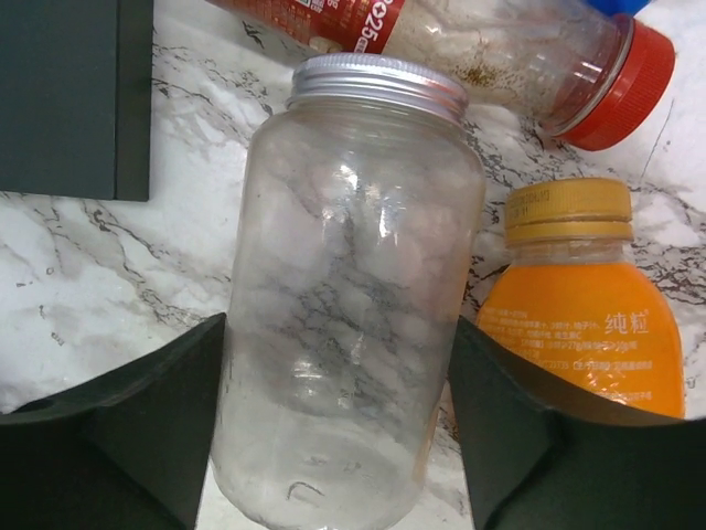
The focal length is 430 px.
Operator: Depth reading at the point at (95, 117)? I need it in cm. Roughly is fine.
Robot: 14 centimeters
Operator: What's the spatial distance between the point at (398, 414) and the point at (162, 329)? I need it in cm. Roughly is fine.
Robot: 11 centimeters
Operator: Depth of the point at (603, 155) from the viewer? I need it in cm. Roughly is fine.
Robot: 17 centimeters
Operator: From the camera's point of view, how much farther is the point at (162, 329) than the point at (398, 414)? I need it in cm. Roughly is fine.
Robot: 6 centimeters
Operator: What depth does the camera see the point at (140, 414) at? I need it in cm. Roughly is fine.
Robot: 8 centimeters
Operator: For this image, determine the depth of the point at (328, 200). I need it in cm. Roughly is fine.
Robot: 10 centimeters
